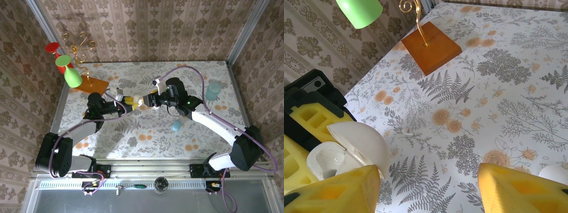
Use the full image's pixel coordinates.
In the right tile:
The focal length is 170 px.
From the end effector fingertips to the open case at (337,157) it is 57 millimetres.
